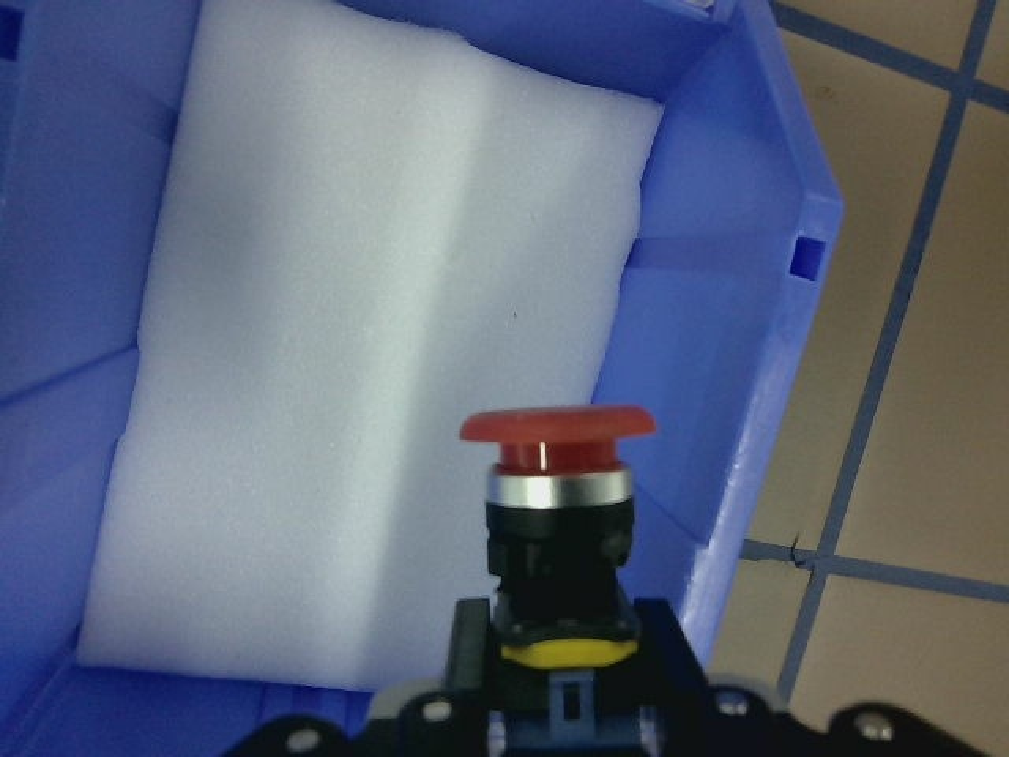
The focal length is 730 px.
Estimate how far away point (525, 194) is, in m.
0.292
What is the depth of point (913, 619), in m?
0.394
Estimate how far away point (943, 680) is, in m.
0.406
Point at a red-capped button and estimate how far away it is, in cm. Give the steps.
Position in the image: (544, 440)
Endpoints: (556, 407), (560, 473)
Size in the image = √((560 − 556)² + (473 − 407)²) = 66 px
Real size ≈ 1.3 cm
Distance = focal length × real size / size in the image = 730 × 1.3 / 66 = 14.4 cm
